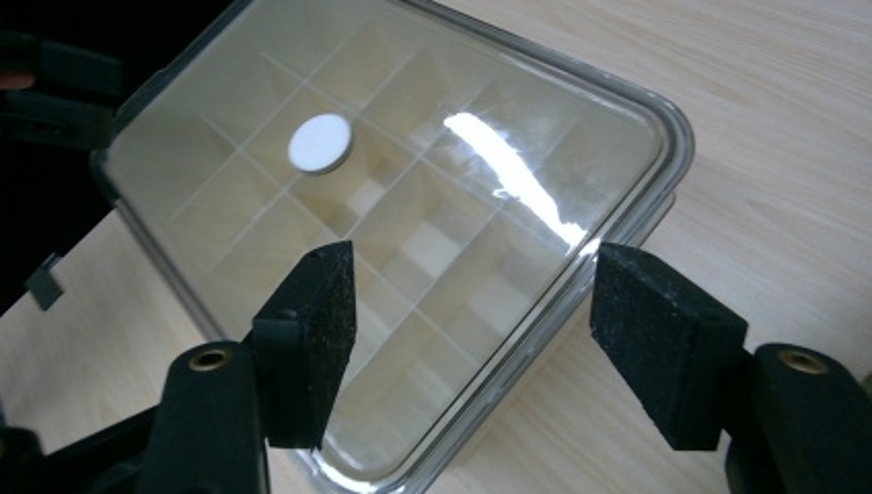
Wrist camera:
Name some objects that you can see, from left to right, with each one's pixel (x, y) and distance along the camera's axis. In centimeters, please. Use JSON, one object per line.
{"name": "white round disc", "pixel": [321, 143], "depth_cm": 22.7}
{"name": "clear plastic compartment box", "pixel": [476, 173], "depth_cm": 23.5}

